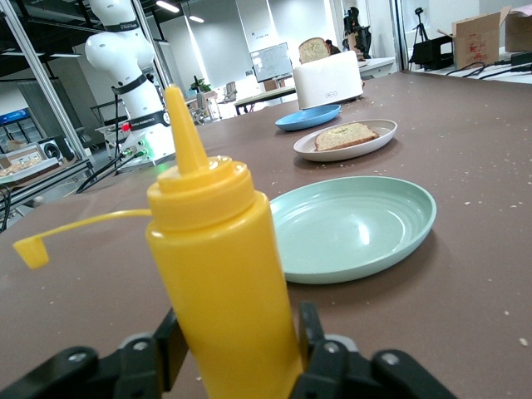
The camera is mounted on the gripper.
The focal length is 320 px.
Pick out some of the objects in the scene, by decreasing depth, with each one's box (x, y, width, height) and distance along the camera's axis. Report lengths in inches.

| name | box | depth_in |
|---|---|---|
| bread slice | [298, 37, 31, 27] | 44.5 |
| white toaster | [293, 51, 70, 59] | 43.1 |
| cardboard box | [453, 6, 58, 62] | 42.9 |
| blue plate | [275, 105, 66, 26] | 40.0 |
| bread slice | [315, 122, 65, 29] | 24.3 |
| white oval plate | [293, 120, 104, 41] | 24.1 |
| light green plate | [271, 176, 165, 108] | 13.6 |

